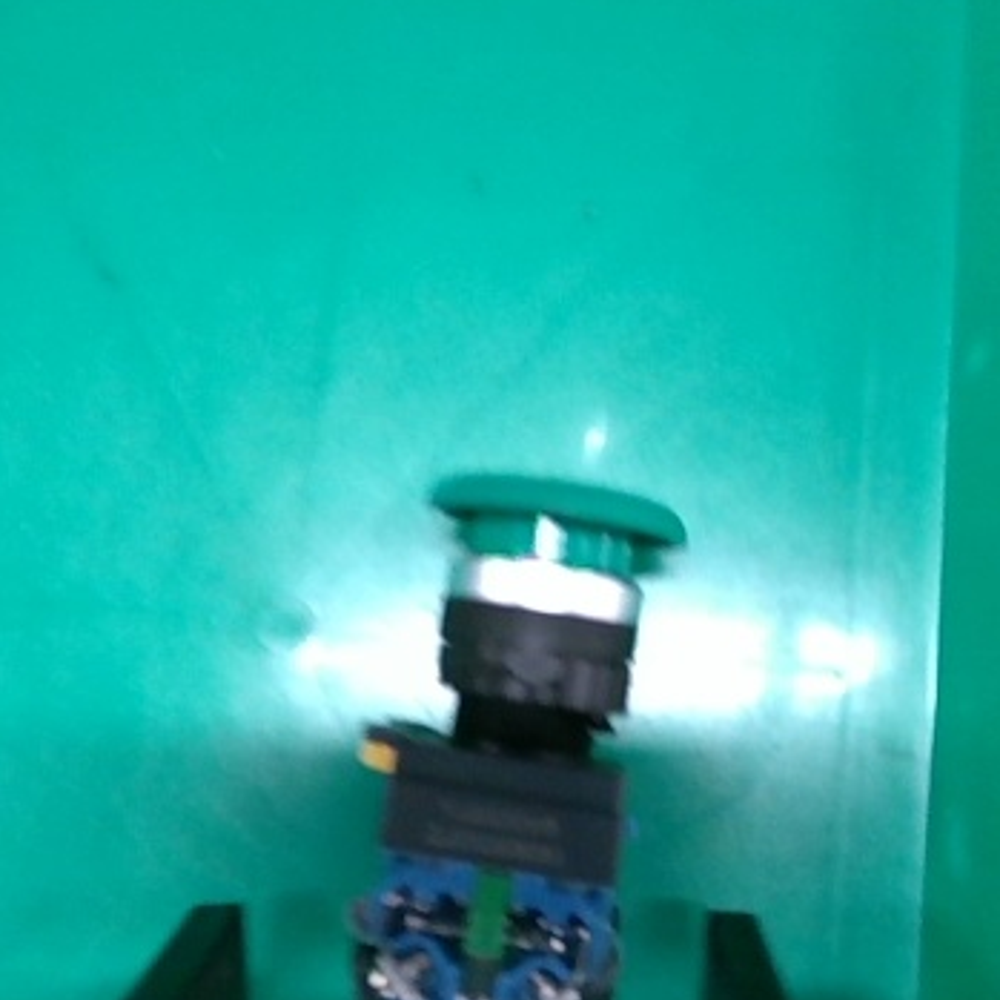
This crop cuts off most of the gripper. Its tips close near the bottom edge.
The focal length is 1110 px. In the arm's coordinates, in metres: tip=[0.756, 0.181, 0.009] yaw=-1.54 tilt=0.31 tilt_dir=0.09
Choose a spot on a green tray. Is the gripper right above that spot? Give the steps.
Green tray: pixel (110, 224)
Spot straight below the gripper: (481, 964)
Gap right in the image ≈ -0.065 m
Gap up in the image ≈ 0.124 m
Image right, in the arm's axes = (cos(yaw), sin(yaw)) = (cos(-1.54), sin(-1.54)) = (0.031, -1.000)
Image up, in the arm's axes = (-sin(yaw), cos(yaw)) = (1.000, 0.031)
Move = gap right × image right + gap up × image up = -0.065 × (0.031, -1.000) + 0.124 × (1.000, 0.031) = (0.122, 0.069) m
Target = tip + move = (0.756, 0.181) + (0.122, 0.069) = (0.878, 0.250) m
Distance to move = √(0.122² + 0.069²) = 0.140 m
Lined up (within 0.02 m)? 0.140 ≥ 0.02, so no
